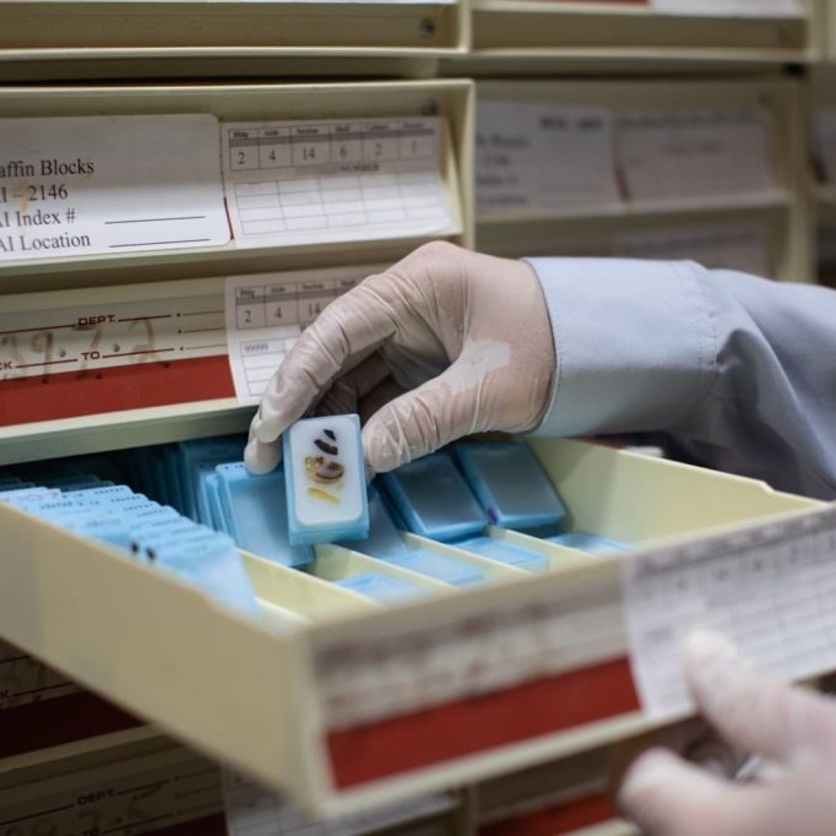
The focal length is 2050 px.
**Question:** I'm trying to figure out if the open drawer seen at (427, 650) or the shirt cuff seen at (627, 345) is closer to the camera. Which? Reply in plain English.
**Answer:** The open drawer is the nearer one.

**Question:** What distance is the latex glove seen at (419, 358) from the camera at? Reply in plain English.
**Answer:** Somewhere near 31.7 inches.

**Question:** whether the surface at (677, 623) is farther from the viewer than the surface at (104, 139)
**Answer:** no

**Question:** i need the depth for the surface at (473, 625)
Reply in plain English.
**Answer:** 23.3 inches, roughly.

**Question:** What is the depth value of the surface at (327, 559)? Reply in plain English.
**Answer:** Depth: 29.6 inches.

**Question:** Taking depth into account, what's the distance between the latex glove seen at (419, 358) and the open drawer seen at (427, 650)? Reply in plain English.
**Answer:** Somewhere around 9.3 inches.

